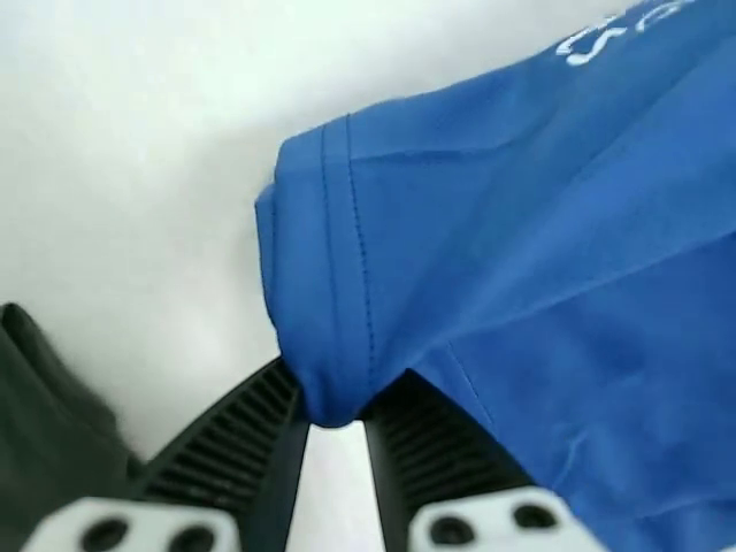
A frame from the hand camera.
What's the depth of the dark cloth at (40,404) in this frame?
16.6 centimeters
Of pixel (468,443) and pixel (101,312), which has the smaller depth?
pixel (468,443)
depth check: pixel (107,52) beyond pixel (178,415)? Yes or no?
no
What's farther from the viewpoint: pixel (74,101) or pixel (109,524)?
pixel (74,101)
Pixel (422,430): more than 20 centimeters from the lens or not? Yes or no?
no
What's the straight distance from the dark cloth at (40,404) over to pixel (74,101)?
9.5 centimeters
